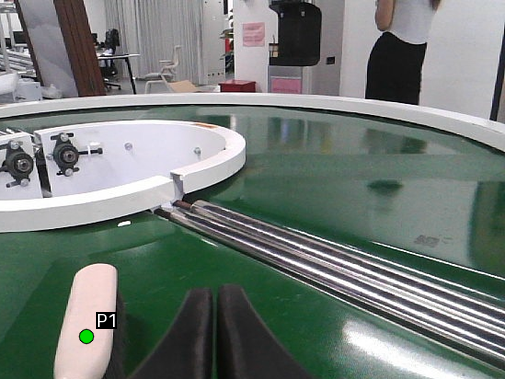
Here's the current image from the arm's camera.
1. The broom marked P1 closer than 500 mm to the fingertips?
Yes.
